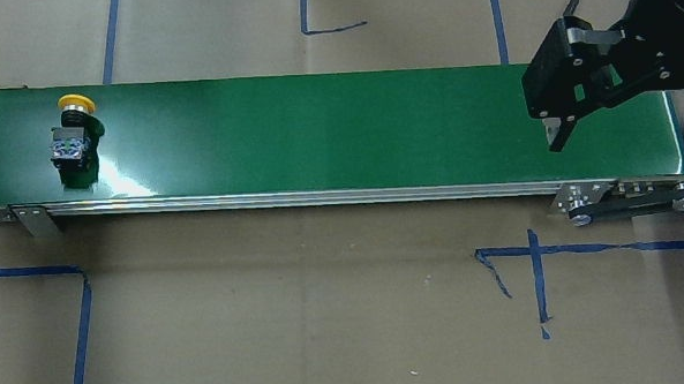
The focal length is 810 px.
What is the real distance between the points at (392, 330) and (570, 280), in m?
0.199
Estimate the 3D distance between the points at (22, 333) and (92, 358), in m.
0.086
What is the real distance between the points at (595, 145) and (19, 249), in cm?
63.9
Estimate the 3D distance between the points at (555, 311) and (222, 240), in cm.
36.7
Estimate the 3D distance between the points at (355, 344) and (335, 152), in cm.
20.6
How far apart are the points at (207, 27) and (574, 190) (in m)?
0.500
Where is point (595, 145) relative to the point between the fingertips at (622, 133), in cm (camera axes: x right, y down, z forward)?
10.3, -4.2, 31.9
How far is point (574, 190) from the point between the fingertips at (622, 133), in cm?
33.9
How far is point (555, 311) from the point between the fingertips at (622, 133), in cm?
35.0
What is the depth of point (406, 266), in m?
0.874
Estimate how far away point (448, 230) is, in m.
0.895
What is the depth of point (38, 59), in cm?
102.6
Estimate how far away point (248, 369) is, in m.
0.836
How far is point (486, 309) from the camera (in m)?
0.856
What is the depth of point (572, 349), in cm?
83.0
